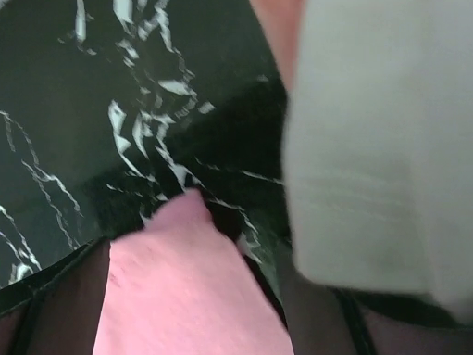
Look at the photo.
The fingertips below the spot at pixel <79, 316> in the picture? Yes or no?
no
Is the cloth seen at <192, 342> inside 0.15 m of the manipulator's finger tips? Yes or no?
yes
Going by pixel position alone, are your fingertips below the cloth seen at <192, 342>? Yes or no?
no
